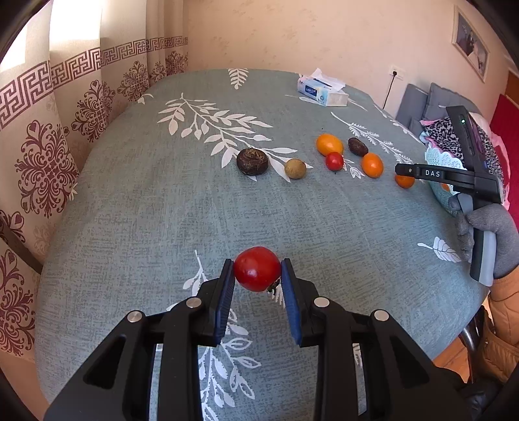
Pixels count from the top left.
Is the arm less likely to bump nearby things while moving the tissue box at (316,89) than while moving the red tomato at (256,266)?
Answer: No
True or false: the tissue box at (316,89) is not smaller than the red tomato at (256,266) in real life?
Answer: True
